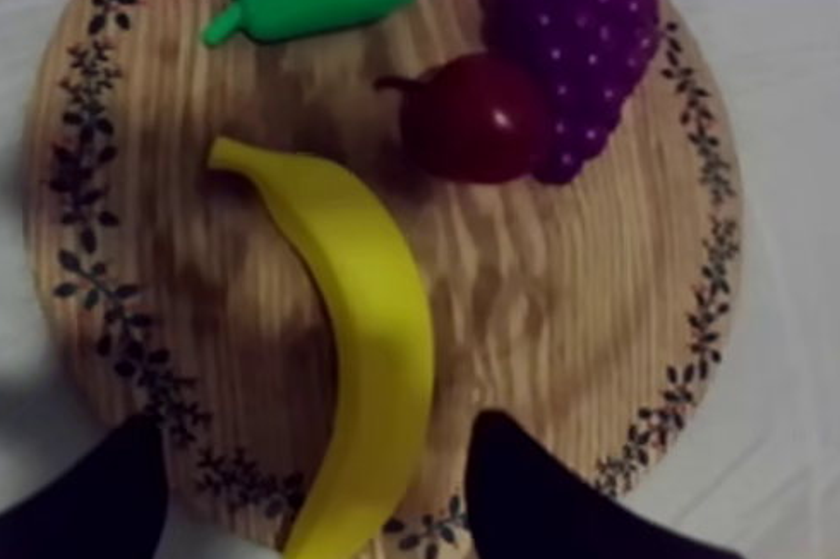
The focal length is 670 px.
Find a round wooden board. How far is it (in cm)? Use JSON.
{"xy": [573, 316], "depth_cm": 25.6}
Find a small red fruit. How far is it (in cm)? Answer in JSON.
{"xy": [477, 117], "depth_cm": 20.9}
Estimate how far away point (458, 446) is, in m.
0.241
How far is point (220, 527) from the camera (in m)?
0.226
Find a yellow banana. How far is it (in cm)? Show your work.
Pixel: (366, 333)
Opposite edges: (305, 155), (375, 536)
Size in pixels = sqrt((375 - 305)^2 + (536 - 155)^2) = 387 px
True size: about 12.5 cm
Distance from the camera = focal length * true size / size in pixels = 670 * 12.5 / 387 = 21.6 cm
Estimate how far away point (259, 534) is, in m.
0.219
